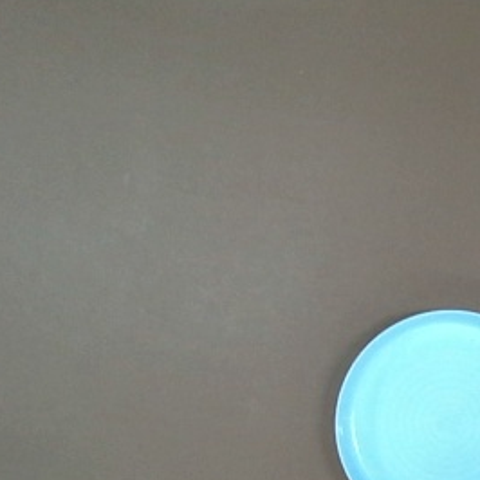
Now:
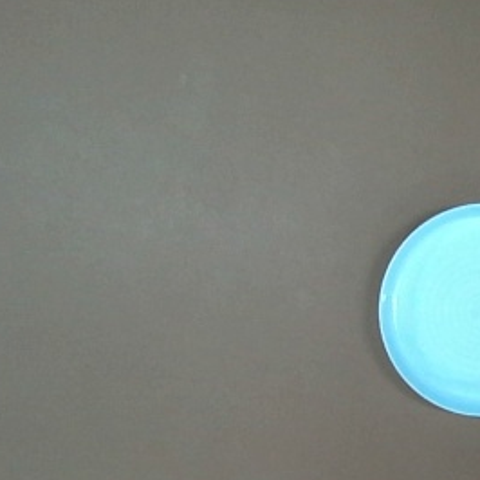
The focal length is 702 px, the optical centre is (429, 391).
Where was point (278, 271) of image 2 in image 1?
[227, 381]
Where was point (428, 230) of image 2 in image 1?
[390, 337]
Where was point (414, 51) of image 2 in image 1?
[373, 149]
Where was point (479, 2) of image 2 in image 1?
[441, 99]
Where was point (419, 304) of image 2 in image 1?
[380, 415]
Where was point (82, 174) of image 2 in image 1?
[14, 278]
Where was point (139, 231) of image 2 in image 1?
[76, 340]
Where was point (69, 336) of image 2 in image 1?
out of view
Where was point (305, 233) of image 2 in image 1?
[257, 341]
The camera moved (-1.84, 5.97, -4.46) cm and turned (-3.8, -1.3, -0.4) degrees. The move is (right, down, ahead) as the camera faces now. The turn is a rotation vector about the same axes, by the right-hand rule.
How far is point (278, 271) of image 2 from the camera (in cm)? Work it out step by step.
In image 1: (227, 381)
Lens distortion: small
Without the rotation = (227, 381) rotated by (3.8, 1.3, 0.4) degrees = (244, 333)
Shift in y = 333 - 271 = 62 px
Pixels from centre = 333 - 391 = -58 px
Depth = (focal length * move down - pixels from centre * move ahead) / shift = (702 * 5.97 - (-58) * (-4.46)) / 62 = (4190.94 - 258.68) / 62 = 3932.26 / 62 = 63.4 cm
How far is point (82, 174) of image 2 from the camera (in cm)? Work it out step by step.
In image 1: (14, 278)
Lens distortion: too large to triangulate
Depth ~ 60.5 cm
